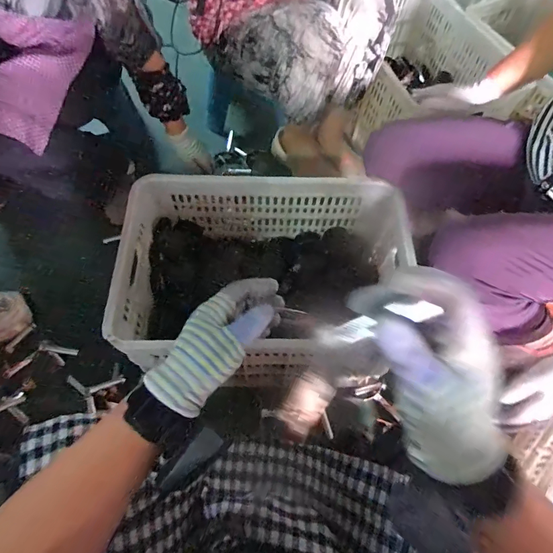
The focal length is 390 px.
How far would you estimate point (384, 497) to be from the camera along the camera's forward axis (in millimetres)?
410

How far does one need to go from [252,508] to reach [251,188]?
0.580 metres

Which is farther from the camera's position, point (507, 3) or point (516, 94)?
point (507, 3)

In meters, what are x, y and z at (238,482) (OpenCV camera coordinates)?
(-0.051, 0.275, 0.524)

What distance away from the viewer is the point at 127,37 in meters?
0.772

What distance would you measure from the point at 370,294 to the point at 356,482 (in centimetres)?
28.3

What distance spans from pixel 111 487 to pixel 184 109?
2.832 feet

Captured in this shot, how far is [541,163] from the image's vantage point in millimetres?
724

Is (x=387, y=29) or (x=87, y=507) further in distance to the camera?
(x=387, y=29)

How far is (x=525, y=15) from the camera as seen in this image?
126.5 cm

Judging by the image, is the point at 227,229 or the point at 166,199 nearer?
the point at 166,199

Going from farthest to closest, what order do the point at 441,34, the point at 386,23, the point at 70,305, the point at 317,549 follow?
the point at 441,34 > the point at 70,305 > the point at 386,23 > the point at 317,549

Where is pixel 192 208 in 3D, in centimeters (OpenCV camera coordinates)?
(-18.0, -14.7, 84.6)

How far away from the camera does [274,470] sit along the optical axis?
0.532m

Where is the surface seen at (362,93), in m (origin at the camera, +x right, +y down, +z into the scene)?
(0.208, -0.444, 0.953)

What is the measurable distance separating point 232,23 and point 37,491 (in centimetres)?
91.7

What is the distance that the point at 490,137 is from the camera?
80.2 centimetres

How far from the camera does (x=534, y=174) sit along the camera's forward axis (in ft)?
2.393

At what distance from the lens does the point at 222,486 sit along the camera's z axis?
51.3 cm

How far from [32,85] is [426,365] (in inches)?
34.82

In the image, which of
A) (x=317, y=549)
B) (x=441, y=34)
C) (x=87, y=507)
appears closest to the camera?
(x=87, y=507)

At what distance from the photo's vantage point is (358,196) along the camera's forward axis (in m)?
0.834

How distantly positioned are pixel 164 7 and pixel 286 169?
51.8cm
